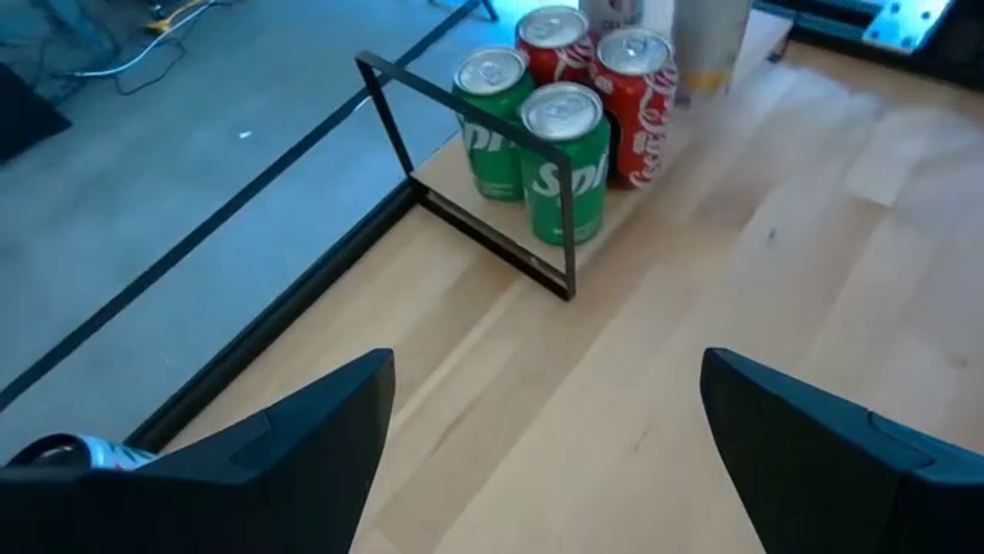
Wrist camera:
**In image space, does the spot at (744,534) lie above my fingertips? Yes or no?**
No.

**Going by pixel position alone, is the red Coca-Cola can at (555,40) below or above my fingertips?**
In the photo, the red Coca-Cola can at (555,40) is above the fingertips.

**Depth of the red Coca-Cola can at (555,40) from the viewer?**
It's roughly 14.7 in from the lens.

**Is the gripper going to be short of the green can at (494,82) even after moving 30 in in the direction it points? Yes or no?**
No

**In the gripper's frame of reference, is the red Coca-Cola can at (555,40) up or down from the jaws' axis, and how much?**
It's 3.9 in up in the gripper's frame.

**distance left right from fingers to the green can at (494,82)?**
That's 0.5 in to the left.

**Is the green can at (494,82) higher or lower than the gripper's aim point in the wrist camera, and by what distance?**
A correction of 2.7 in up.

